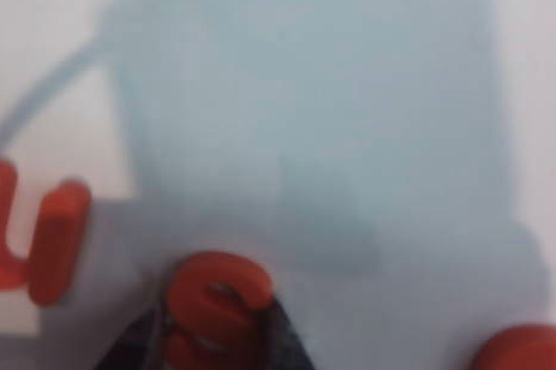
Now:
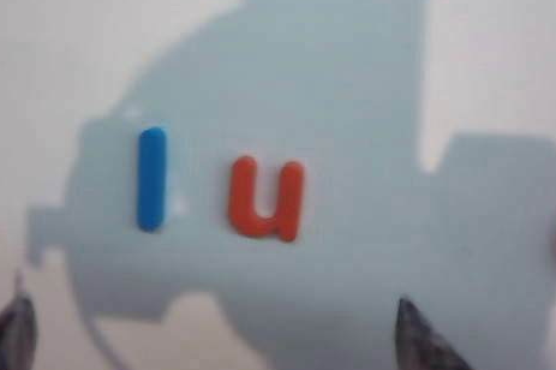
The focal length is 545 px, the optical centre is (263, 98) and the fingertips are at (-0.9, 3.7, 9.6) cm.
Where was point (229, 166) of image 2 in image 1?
out of view
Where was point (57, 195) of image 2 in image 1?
out of view
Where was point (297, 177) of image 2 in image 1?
[73, 207]
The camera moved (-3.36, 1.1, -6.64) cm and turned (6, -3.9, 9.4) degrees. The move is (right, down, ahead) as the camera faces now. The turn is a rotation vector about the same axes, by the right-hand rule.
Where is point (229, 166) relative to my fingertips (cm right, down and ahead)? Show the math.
In image 1: out of view, so can't triangulate
Depth ≈ 16.9 cm
Right of the camera = (x - centre x) * depth / focal length = (229 - 263) * 16.9 / 545 = -1.1 cm
Down from the camera = (y - centre y) * depth / focal length = (166 - 98) * 16.9 / 545 = 2.1 cm
Offset = (right, down, depth) - fingertips = (-1.1, 2.1, 16.9) - (-0.9, 3.7, 9.6) = (-0.2, -1.6, 7.3) cm
If I closed now, would that point be between the fingertips? no
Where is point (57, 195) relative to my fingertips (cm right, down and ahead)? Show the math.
In image 1: out of view, so can't triangulate
Depth ≈ 17.8 cm
Right of the camera = (x - centre x) * depth / focal length = (57 - 263) * 17.8 / 545 = -6.7 cm
Down from the camera = (y - centre y) * depth / focal length = (195 - 98) * 17.8 / 545 = 3.2 cm
Offset = (right, down, depth) - fingertips = (-6.7, 3.2, 17.8) - (-0.9, 3.7, 9.6) = (-5.8, -0.5, 8.2) cm
If I closed now, would that point be between the fingertips? no
